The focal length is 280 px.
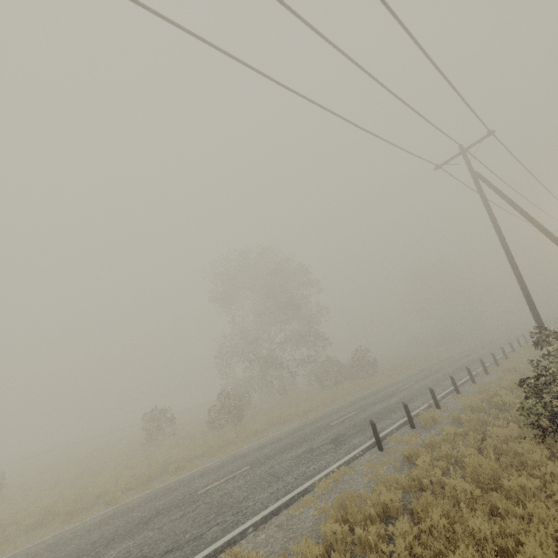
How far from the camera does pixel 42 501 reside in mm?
14164

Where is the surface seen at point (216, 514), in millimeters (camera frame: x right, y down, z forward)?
(-1833, 6934, 8203)

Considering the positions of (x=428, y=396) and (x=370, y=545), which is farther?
(x=428, y=396)

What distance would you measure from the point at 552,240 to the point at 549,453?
9.24 meters

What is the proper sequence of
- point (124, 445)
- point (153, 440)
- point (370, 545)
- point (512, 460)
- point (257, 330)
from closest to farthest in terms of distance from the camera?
point (370, 545) < point (512, 460) < point (153, 440) < point (124, 445) < point (257, 330)

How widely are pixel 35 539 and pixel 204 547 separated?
893 centimetres

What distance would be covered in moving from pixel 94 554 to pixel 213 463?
6603mm

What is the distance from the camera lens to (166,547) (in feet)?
23.4

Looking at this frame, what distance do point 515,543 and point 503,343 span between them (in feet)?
105

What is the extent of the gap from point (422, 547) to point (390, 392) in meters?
15.2

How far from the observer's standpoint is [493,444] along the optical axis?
27.4 feet

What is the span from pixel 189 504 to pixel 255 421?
14.5 m

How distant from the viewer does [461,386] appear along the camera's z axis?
16.8 meters

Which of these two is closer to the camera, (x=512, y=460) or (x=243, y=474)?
(x=512, y=460)

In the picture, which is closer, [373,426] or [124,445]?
[373,426]

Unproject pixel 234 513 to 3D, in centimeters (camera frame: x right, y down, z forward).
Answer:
(-130, 678, 808)

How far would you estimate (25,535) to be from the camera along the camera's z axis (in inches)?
437

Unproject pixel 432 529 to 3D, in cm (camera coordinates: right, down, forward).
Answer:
(298, 485, 539)

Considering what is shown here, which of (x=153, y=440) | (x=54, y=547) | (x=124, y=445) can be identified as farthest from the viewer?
(x=124, y=445)

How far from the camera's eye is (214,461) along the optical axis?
556 inches
